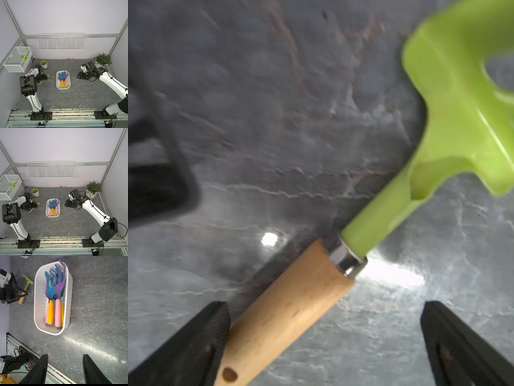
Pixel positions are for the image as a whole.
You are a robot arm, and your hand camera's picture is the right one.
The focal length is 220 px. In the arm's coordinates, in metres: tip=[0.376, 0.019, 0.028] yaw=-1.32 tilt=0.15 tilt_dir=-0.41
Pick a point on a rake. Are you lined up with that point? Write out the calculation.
Rake: pixel (377, 220)
Spot straight below the gripper: (321, 312)
Offset right in the image ≈ 0.021 m
Offset up in the image ≈ 0.042 m
Image right, in the arm's axes = (cos(yaw), sin(yaw)) = (cos(-1.32), sin(-1.32)) = (0.248, -0.969)
Image up, in the arm's axes = (-sin(yaw), cos(yaw)) = (0.969, 0.248)
Move = offset right × image right + offset up × image up = 0.021 × (0.248, -0.969) + 0.042 × (0.969, 0.248) = (0.046, -0.010) m
Goal = tip + move = (0.376, 0.019) + (0.046, -0.010) = (0.422, 0.009) m
Length of the move = √(0.046² + (-0.010)²) = 0.047 m
Lined up (within 0.02 m)? 0.047 ≥ 0.02, so no
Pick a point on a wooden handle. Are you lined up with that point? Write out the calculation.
Wooden handle: pixel (287, 313)
Spot straight below the gripper: (321, 312)
Offset right in the image ≈ -0.014 m
Offset up in the image ≈ 0.010 m
Image right, in the arm's axes = (cos(yaw), sin(yaw)) = (cos(-1.32), sin(-1.32)) = (0.248, -0.969)
Image up, in the arm's axes = (-sin(yaw), cos(yaw)) = (0.969, 0.248)
Move = offset right × image right + offset up × image up = -0.014 × (0.248, -0.969) + 0.010 × (0.969, 0.248) = (0.006, 0.016) m
Goal = tip + move = (0.376, 0.019) + (0.006, 0.016) = (0.382, 0.035) m
Length of the move = √(0.006² + 0.016²) = 0.017 m
Lined up (within 0.02 m)? 0.017 < 0.02, so yes
